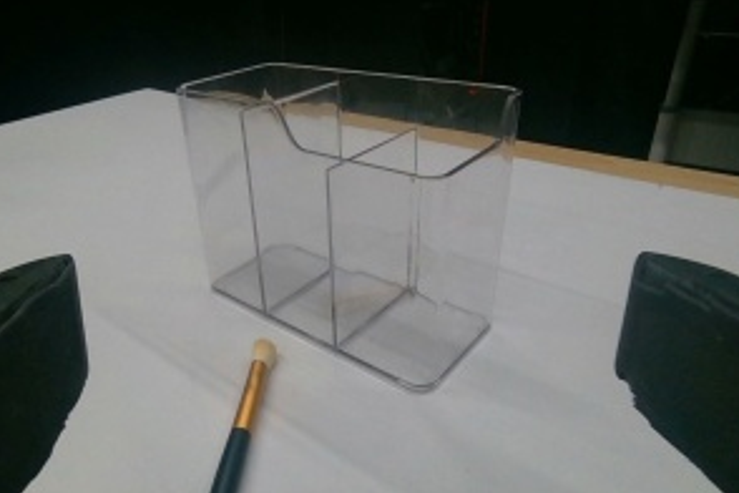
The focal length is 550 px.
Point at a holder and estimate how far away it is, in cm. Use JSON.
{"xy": [350, 162], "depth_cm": 17.9}
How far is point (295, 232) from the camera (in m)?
0.213
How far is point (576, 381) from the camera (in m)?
0.204
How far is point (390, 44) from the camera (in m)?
1.638
